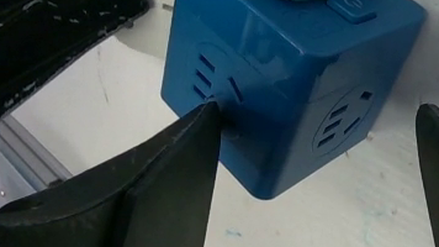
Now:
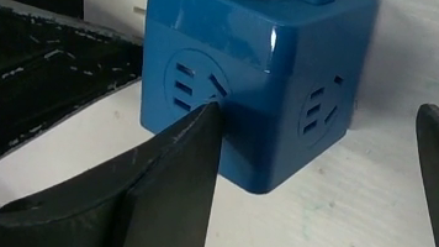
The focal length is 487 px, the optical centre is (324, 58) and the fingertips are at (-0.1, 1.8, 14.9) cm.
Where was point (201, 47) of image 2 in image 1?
[225, 48]
